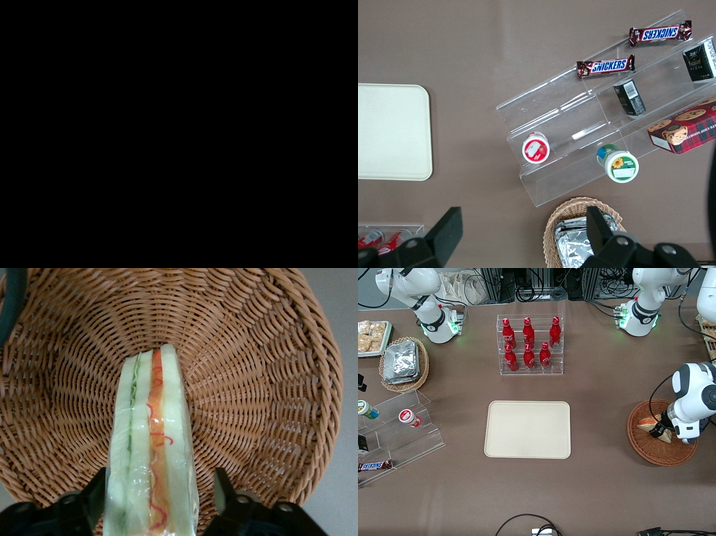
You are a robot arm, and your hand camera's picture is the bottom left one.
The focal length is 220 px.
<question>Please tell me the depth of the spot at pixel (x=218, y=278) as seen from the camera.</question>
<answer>Roughly 172 millimeters from the viewpoint.</answer>
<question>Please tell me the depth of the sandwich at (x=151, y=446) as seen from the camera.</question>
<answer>Roughly 133 millimeters from the viewpoint.</answer>
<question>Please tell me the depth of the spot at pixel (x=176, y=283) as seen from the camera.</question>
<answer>Roughly 183 millimeters from the viewpoint.</answer>
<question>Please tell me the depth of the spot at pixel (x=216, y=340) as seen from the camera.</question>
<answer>Roughly 197 millimeters from the viewpoint.</answer>
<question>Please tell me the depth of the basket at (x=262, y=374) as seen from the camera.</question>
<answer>Roughly 203 millimeters from the viewpoint.</answer>
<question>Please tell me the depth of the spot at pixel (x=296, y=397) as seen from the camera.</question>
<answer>Roughly 184 millimeters from the viewpoint.</answer>
